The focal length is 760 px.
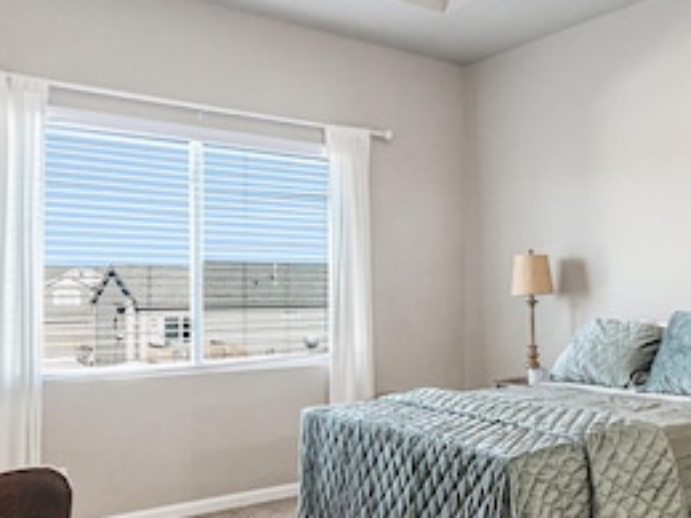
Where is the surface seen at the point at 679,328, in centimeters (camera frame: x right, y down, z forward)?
(150, 31, 321)

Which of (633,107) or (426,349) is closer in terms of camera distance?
(633,107)

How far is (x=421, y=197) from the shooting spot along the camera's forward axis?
4970mm

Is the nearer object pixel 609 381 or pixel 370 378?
pixel 609 381

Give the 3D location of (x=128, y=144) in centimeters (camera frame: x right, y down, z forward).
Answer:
(-104, -56, 421)

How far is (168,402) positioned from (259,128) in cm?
155

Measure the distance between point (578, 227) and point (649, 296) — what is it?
676 millimetres

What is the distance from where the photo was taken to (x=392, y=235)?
4.86 meters

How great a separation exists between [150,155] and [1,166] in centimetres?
69

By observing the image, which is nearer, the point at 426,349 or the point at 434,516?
the point at 434,516

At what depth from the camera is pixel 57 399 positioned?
12.9ft

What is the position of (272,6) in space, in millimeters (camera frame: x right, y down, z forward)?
(-340, -1329, 4296)

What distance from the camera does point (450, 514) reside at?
7.33 ft

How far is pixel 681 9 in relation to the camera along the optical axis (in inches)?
144

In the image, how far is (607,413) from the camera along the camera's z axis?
102 inches

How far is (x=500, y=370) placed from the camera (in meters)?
4.86

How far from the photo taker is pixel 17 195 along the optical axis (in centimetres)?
382

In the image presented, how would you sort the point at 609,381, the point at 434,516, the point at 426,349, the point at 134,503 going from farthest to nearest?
1. the point at 426,349
2. the point at 134,503
3. the point at 609,381
4. the point at 434,516

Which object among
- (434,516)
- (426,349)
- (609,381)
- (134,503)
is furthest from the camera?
(426,349)

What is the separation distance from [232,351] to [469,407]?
6.40 feet

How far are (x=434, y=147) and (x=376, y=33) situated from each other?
0.83 m

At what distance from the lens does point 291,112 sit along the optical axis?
14.9 feet

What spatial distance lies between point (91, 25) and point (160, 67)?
0.35 m
